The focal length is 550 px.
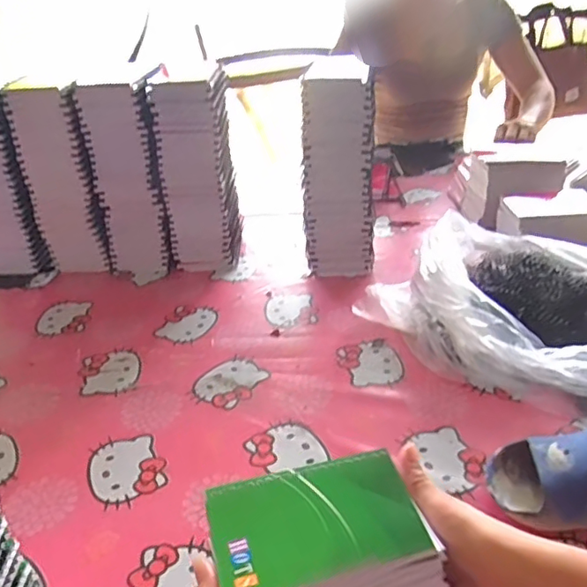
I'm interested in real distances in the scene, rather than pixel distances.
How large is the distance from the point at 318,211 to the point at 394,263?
17.6cm

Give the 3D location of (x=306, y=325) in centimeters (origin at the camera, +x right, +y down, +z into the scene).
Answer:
(1.7, 4.4, 74.6)

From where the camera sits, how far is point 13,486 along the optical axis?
1.784ft

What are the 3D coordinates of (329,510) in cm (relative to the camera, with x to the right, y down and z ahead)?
(2.3, 14.1, 35.6)

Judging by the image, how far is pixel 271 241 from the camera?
3.263 ft

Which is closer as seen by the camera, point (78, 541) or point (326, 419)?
point (78, 541)

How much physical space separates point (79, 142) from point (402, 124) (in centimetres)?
94.3

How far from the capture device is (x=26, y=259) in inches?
34.33

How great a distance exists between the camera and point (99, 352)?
71.0cm

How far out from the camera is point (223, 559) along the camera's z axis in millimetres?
332

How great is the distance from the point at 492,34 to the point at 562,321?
986 mm

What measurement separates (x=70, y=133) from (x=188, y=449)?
0.48 m

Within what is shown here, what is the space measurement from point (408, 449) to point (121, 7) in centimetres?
183.8

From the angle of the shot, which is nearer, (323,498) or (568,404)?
(323,498)

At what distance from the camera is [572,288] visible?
0.66 metres

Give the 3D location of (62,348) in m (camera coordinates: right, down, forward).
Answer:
(-0.305, 0.073, 0.723)

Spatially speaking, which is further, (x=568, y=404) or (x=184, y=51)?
(x=184, y=51)

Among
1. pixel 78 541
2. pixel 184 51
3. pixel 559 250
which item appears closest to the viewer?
pixel 78 541

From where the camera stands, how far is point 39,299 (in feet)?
2.71

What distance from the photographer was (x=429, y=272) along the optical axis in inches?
26.19

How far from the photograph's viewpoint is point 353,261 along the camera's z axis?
836 millimetres

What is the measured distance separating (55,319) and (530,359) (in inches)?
24.35

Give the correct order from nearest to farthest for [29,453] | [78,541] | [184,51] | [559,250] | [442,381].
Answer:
[78,541] → [29,453] → [442,381] → [559,250] → [184,51]
